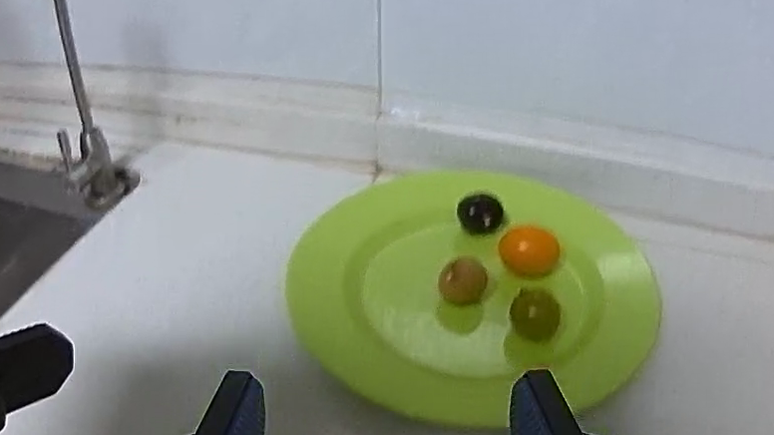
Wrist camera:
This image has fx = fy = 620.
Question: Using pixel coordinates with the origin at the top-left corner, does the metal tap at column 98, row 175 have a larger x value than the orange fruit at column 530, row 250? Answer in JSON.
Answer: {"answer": "no"}

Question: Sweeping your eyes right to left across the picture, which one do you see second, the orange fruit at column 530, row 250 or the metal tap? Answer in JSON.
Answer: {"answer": "the metal tap"}

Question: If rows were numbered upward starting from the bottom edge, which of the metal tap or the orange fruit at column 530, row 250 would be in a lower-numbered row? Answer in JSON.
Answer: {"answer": "the orange fruit"}

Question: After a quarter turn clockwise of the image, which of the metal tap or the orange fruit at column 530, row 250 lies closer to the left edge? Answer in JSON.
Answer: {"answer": "the orange fruit"}

